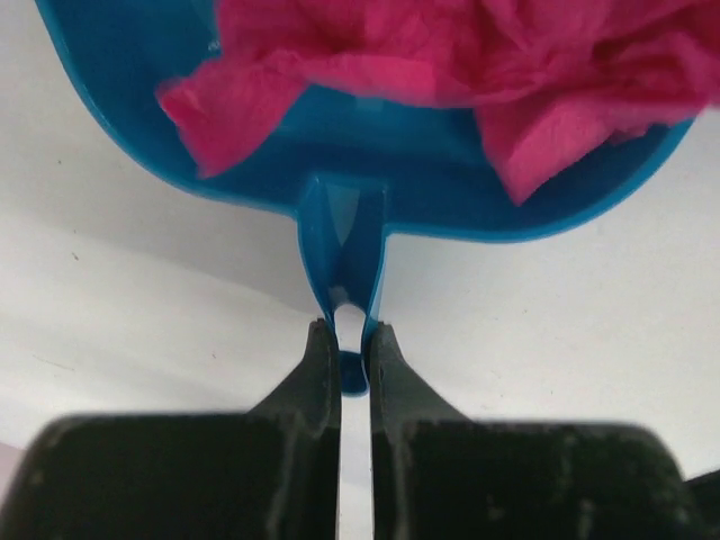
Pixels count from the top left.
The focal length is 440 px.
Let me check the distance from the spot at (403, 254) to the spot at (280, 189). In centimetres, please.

approx. 4.8 centimeters

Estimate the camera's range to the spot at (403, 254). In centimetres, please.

approx. 13.5 centimeters

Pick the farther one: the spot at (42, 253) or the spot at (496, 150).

the spot at (42, 253)

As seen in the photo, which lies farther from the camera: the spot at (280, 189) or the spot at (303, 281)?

the spot at (303, 281)

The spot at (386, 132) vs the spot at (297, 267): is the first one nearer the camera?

yep

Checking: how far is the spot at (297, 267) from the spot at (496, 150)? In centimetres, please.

approx. 8.0 centimeters

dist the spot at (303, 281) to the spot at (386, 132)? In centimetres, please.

approx. 6.6 centimeters

